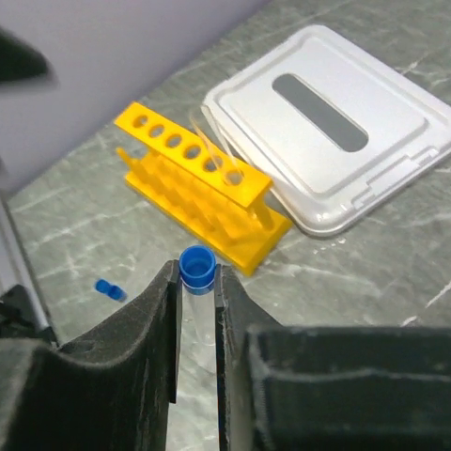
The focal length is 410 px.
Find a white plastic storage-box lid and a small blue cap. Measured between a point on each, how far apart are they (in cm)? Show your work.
White plastic storage-box lid: at (324, 117), depth: about 49.9 cm
Small blue cap: at (196, 258), depth: about 14.2 cm
Gap in the image plane: about 19.8 cm
Depth gap = 49.9 - 14.2 = 35.7 cm
Distance = sqrt(gap in the image plane^2 + depth gap^2) = sqrt(19.8^2 + 35.7^2) = 40.8 cm
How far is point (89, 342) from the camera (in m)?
0.080
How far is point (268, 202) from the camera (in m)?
0.485
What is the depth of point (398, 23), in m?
0.555
